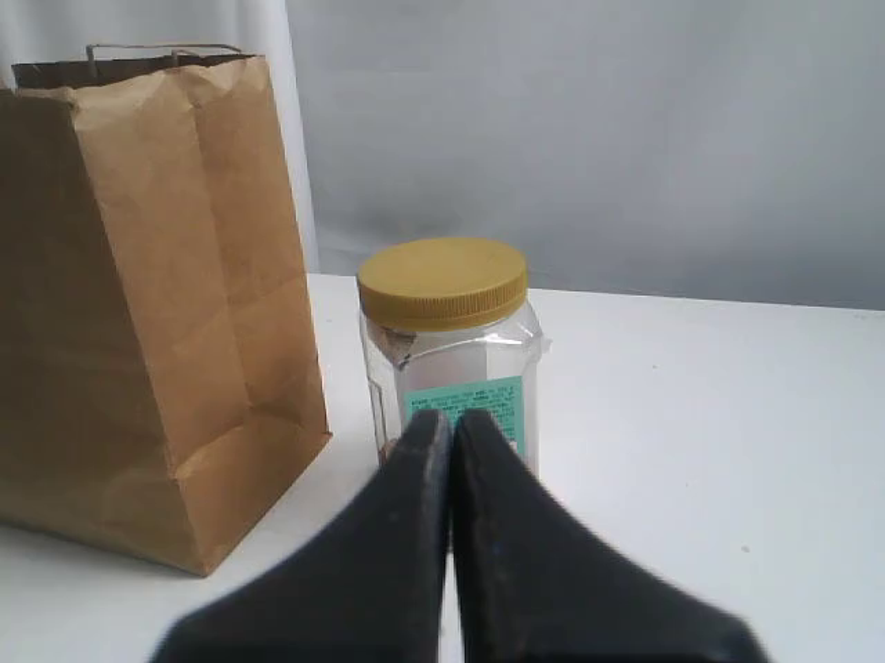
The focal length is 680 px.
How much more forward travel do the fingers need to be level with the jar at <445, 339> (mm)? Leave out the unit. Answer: 215
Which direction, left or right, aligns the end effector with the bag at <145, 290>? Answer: left
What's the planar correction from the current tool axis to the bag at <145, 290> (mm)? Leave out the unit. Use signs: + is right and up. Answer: (-142, -36)
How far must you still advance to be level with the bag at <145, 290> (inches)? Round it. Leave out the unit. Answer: 8
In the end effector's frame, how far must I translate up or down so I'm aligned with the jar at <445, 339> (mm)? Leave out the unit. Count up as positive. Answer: -63
